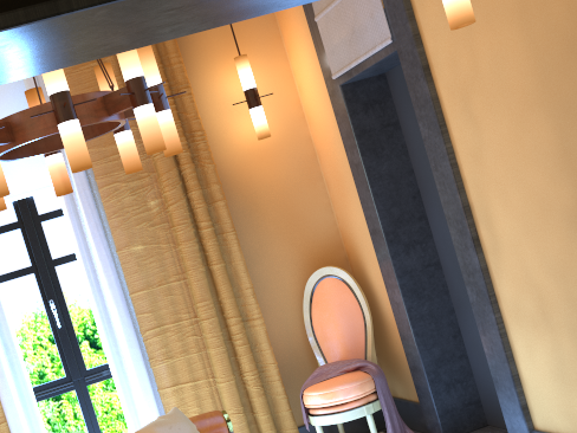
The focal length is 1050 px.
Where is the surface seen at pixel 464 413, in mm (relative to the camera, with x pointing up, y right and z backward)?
(-1160, 1028, -6220)

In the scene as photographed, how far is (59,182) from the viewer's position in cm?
503

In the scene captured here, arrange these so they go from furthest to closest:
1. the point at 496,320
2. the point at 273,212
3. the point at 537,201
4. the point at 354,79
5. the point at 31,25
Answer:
the point at 273,212, the point at 354,79, the point at 496,320, the point at 537,201, the point at 31,25

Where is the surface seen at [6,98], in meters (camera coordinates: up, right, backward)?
(0.75, -1.80, -6.63)

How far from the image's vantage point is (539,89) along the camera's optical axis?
433cm

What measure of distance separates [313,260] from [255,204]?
1.75 ft

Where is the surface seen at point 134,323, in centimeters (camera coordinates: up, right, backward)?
(-67, -96, -646)

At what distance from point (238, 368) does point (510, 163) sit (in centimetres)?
254

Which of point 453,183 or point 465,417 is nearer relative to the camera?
point 453,183

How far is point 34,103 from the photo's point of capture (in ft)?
16.5

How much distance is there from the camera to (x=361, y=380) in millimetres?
6184

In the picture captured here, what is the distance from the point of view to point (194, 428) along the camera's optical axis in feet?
18.2

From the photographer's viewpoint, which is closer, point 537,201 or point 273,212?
point 537,201

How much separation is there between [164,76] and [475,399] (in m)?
2.71

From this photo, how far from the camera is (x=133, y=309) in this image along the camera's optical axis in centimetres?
646

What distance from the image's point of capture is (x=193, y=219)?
6539 millimetres

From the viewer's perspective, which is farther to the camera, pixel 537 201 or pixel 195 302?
pixel 195 302

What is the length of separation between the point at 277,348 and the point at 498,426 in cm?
148

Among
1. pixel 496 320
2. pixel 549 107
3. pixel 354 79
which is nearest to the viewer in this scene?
pixel 549 107

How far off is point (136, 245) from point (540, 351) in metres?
2.62

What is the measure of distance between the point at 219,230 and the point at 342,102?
1.11 meters

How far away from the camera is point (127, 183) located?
6421mm

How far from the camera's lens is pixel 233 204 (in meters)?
6.76
